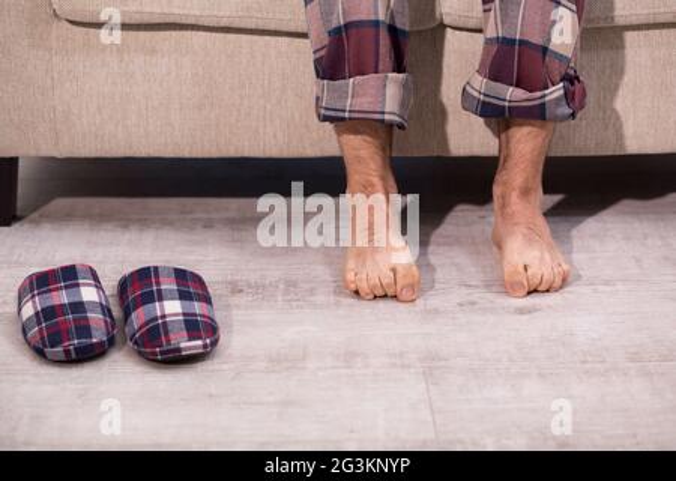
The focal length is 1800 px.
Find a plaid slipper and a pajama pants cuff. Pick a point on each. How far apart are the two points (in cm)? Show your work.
Plaid slipper: at (167, 313), depth ≈ 220.3 cm
Pajama pants cuff: at (525, 99), depth ≈ 235.8 cm
Gap in the image plane ≈ 53.0 cm
Depth gap = 235.8 − 220.3 = 15.5 cm
Straight-line distance = √(gap in the image plane² + depth gap²) = √(53.0² + 15.5²) = 55.2 cm
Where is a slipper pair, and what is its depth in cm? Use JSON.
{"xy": [92, 323], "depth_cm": 219.8}
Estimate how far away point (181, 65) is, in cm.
256.3
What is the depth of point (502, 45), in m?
2.34
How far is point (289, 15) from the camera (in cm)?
251.2
